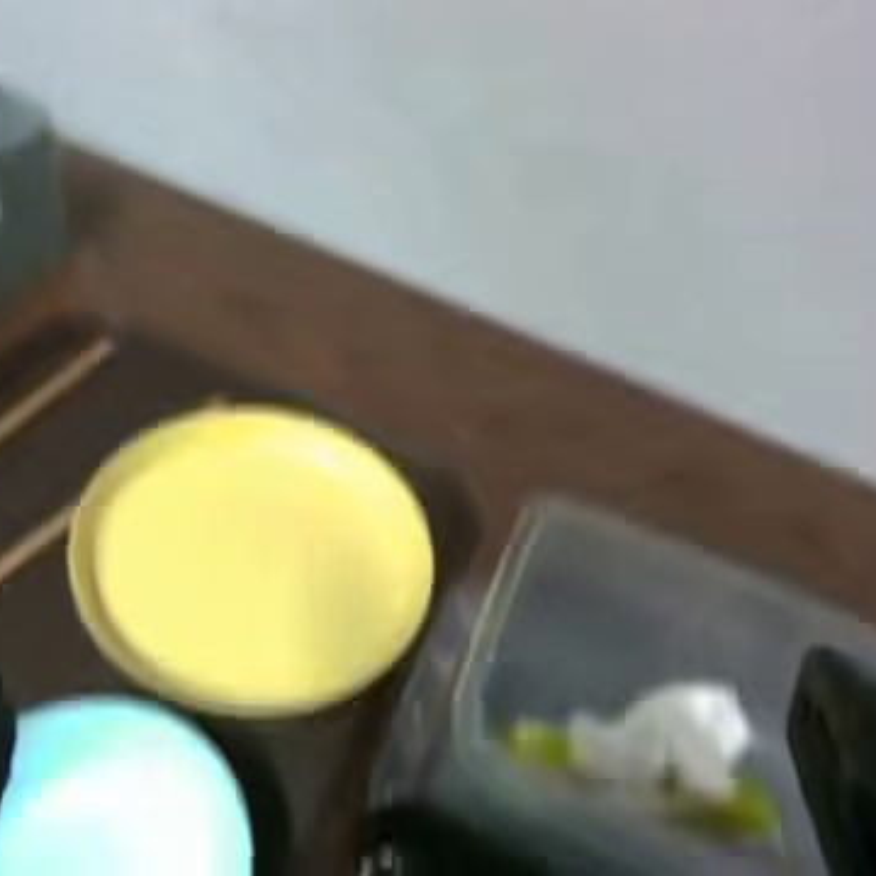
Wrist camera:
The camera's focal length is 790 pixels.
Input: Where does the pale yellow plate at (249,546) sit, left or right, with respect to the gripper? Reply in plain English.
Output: From what I can see, left.
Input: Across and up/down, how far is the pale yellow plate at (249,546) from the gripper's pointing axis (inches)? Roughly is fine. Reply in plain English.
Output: Go 3 in to the left and 6 in down.
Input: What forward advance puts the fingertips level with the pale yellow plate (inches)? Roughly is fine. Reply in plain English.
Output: Close to 11 in.
